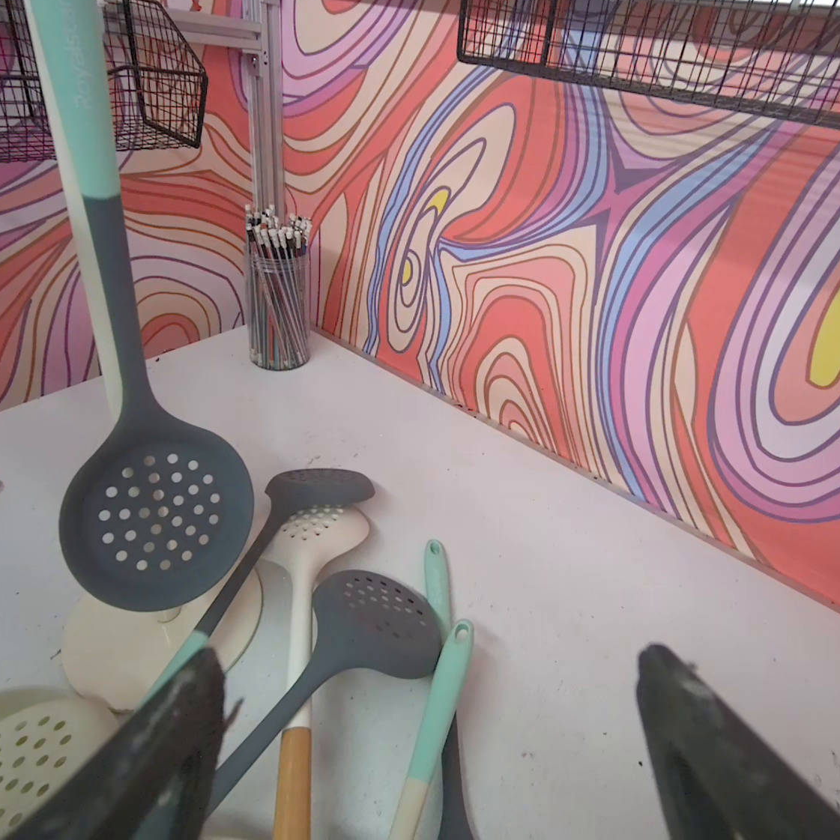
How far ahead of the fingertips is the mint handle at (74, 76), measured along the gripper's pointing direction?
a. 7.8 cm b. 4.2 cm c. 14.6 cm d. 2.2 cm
c. 14.6 cm

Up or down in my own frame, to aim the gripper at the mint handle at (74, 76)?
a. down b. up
b. up

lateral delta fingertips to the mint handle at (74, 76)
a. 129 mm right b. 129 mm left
b. 129 mm left

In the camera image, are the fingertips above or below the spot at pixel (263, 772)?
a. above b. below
a. above

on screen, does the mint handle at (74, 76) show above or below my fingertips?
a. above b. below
a. above

